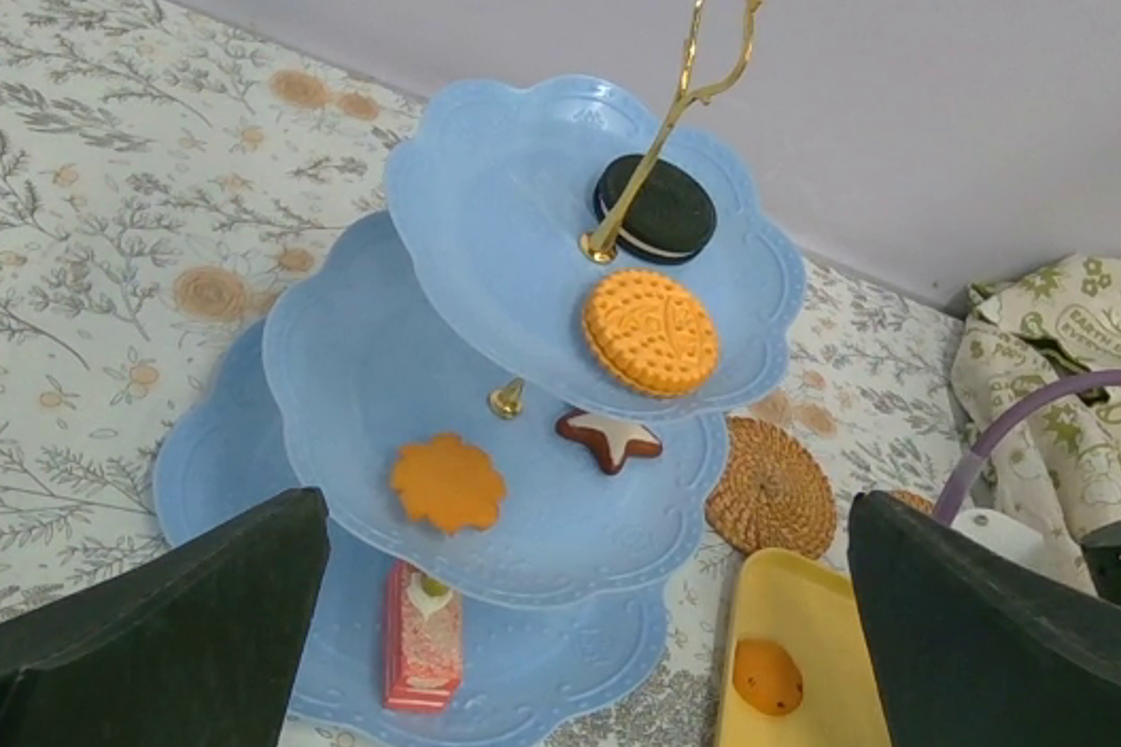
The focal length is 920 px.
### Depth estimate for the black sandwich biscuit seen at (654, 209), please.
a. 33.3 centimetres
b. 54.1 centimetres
a

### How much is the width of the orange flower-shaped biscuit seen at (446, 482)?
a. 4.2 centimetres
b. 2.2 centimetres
a

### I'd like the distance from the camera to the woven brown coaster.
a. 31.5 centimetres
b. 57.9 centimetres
b

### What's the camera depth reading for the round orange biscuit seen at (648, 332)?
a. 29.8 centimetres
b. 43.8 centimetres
a

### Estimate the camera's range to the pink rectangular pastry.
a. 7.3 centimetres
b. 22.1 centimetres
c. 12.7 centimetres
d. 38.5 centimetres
d

